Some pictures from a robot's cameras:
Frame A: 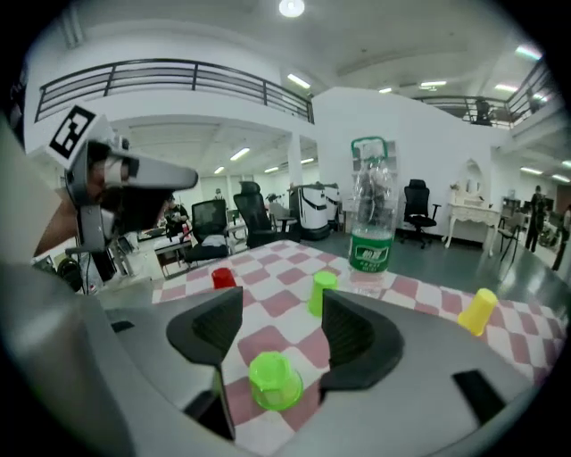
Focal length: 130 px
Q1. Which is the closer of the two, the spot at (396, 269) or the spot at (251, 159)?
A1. the spot at (396, 269)

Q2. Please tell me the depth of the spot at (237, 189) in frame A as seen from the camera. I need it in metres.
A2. 5.76 m

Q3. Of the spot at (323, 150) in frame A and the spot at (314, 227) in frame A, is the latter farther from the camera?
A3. no

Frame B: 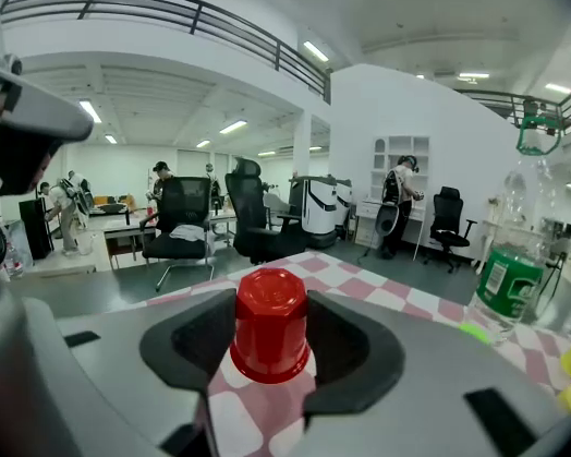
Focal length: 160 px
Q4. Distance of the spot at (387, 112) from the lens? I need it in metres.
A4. 2.33 m

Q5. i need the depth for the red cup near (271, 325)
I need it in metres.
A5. 0.08 m

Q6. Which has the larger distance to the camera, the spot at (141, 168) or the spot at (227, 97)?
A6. the spot at (141, 168)

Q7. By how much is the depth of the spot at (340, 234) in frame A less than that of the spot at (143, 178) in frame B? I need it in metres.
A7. 1.82 m

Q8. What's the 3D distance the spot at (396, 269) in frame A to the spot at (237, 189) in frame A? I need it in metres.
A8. 5.98 m

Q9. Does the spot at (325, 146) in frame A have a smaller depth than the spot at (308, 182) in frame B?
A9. no

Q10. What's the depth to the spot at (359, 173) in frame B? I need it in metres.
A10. 2.97 m

